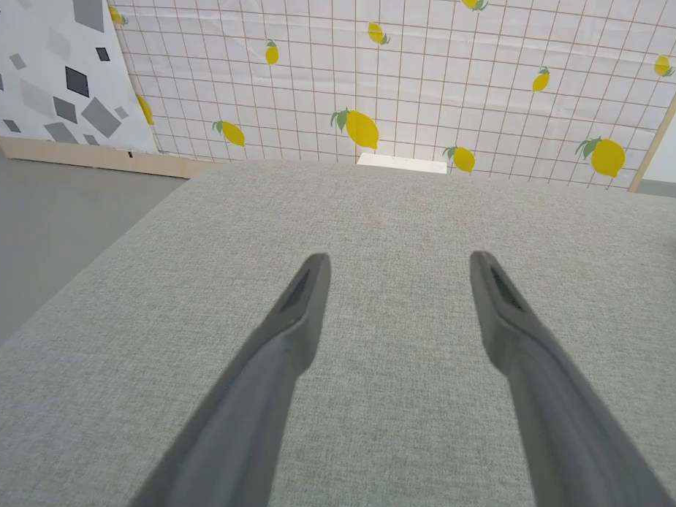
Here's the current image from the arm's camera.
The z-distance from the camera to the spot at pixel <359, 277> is 256 millimeters.
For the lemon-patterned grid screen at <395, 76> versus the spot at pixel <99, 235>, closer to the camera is the lemon-patterned grid screen at <395, 76>.
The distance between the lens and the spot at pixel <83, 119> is 1060 millimeters.
